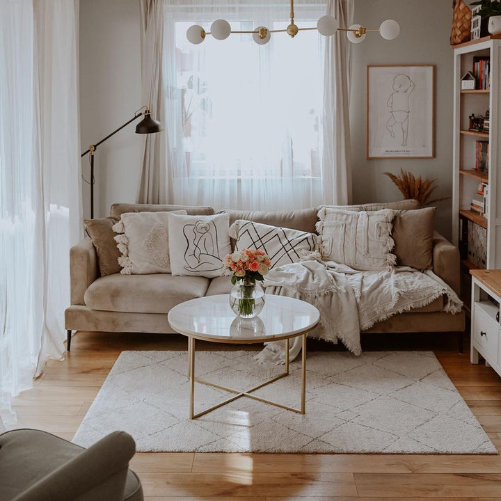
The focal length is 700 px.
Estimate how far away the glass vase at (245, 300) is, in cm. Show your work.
Edges: (229, 300), (265, 300)
Actual size ≈ 18.1 cm
Apparent size = 265 - 229 = 36 px
Depth = focal length · actual size / apparent size = 700 · 18.1 / 36 = 351.9 cm
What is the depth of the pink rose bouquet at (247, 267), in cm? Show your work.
Edges: (223, 265), (271, 265)
Actual size ≈ 23.6 cm
Apparent size = 271 - 223 = 48 px
Depth = focal length · actual size / apparent size = 700 · 23.6 / 48 = 344.2 cm
